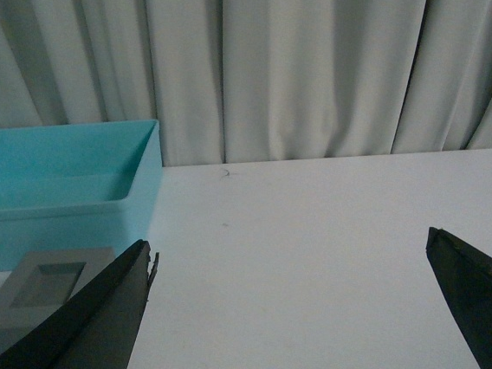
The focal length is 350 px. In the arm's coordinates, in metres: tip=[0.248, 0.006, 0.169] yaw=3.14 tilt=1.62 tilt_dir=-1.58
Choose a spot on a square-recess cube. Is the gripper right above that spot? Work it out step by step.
Square-recess cube: at (43, 286)
Where the gripper would land: below the image
Error right in the image: about -0.215 m
Error up in the image: about 0.166 m
Image right, in the arm's axes = (cos(yaw), sin(yaw)) = (cos(3.14), sin(3.14)) = (-1.000, 0.002)
Image up, in the arm's axes = (-sin(yaw), cos(yaw)) = (-0.002, -1.000)
Move = error right * image right + error up * image up = -0.215 * (-1.000, 0.002) + 0.166 * (-0.002, -1.000) = (0.215, -0.166) m
Goal = tip + move = (0.248, 0.006) + (0.215, -0.166) = (0.463, -0.160) m
Distance to move = sqrt(0.215^2 + (-0.166)^2) = 0.272 m
Lined up (within 0.02 m)? 0.272 >= 0.02, so no
